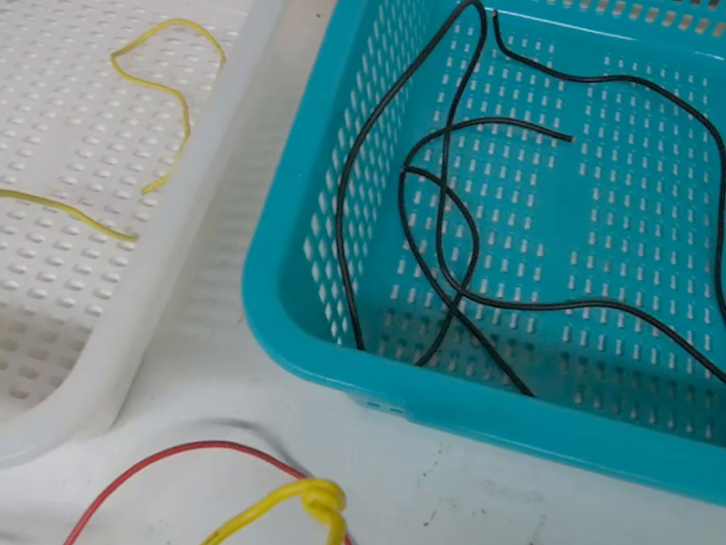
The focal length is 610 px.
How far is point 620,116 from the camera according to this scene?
40.1cm

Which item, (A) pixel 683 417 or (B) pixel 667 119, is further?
(B) pixel 667 119

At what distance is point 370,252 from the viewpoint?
1.051ft

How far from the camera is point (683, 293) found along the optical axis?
33.5 centimetres

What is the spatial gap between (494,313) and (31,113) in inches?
11.22

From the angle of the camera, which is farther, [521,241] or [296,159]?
[521,241]

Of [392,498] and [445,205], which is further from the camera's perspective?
[445,205]

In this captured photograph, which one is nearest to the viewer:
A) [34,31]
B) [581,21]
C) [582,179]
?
[582,179]

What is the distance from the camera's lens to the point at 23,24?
399 millimetres

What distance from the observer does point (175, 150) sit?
1.179 feet

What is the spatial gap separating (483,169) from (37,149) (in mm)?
255

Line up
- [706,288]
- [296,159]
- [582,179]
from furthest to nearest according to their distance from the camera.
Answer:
[582,179]
[706,288]
[296,159]

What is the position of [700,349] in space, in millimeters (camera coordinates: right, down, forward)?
(170, 39, 318)

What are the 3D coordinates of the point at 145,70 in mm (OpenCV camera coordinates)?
(-133, -113, 386)

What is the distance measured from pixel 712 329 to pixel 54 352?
332 mm

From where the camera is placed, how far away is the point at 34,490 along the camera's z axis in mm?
258

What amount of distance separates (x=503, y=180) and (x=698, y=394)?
0.148 metres

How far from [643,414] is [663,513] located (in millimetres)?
44

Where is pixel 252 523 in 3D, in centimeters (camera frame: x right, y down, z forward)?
(-4.9, 10.5, 25.8)

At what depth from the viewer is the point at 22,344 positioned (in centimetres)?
28.8

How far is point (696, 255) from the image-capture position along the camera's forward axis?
349mm

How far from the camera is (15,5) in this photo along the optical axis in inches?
16.02

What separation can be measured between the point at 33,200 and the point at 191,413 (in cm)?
14.6
